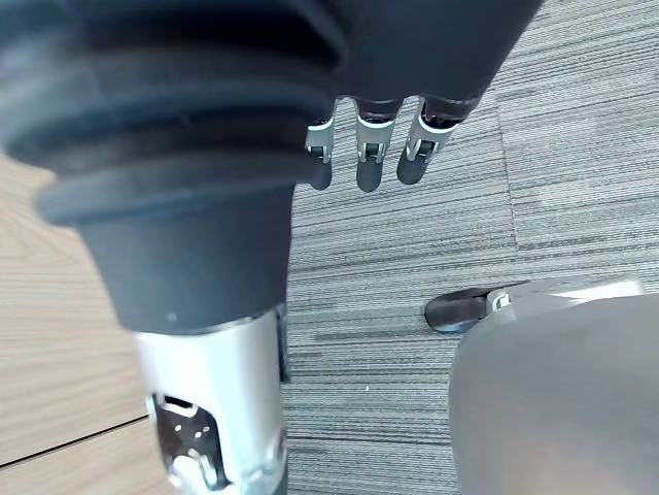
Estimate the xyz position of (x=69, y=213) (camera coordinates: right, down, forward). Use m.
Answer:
(-0.045, -0.008, 0.054)

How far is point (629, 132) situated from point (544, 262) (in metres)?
0.241

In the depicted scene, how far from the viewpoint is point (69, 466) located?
1.149 ft

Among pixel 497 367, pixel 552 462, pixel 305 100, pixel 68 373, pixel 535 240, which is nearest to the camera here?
pixel 305 100

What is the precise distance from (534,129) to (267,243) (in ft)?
2.047

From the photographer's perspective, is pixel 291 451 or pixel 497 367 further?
pixel 291 451

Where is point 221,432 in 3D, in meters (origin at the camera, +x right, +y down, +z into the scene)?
(-0.024, 0.041, 0.073)

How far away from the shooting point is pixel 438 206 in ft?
1.831

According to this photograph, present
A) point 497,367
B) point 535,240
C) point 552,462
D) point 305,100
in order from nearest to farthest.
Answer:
point 305,100 → point 552,462 → point 497,367 → point 535,240

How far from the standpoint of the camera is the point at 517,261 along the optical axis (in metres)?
0.506

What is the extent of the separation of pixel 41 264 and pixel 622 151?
81.9 centimetres

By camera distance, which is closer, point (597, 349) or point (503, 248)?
point (597, 349)

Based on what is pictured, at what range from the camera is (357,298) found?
59.1cm

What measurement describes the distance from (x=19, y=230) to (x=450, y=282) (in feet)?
1.951

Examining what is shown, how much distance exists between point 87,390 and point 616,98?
880 millimetres

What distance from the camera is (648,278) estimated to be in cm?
44.9

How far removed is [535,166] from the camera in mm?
511

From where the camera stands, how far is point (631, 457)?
11.0 cm

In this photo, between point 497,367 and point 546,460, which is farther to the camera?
point 497,367

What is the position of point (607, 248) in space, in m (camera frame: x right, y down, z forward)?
(0.438, -0.020, 0.468)

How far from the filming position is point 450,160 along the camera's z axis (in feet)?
1.839

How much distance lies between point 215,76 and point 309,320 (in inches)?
23.26

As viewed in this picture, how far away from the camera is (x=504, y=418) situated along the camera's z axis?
154 mm
